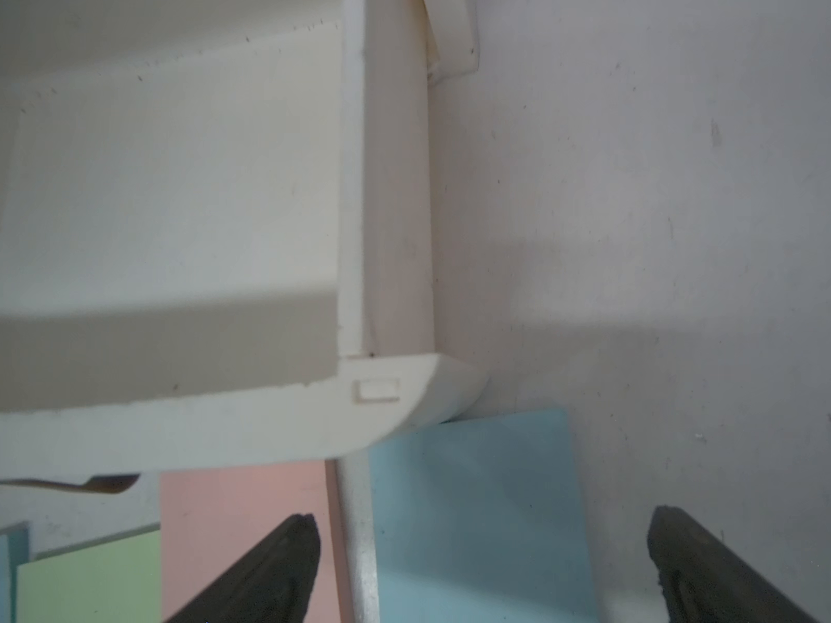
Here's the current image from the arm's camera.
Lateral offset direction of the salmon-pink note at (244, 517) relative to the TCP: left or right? left
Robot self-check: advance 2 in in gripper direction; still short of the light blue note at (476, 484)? no
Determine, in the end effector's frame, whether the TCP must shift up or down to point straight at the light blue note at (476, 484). down
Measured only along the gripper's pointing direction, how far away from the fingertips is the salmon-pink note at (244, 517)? around 3.1 cm
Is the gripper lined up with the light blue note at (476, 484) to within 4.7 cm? yes
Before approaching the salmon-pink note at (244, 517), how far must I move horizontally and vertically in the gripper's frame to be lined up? 9.0 cm left and 4.1 cm down
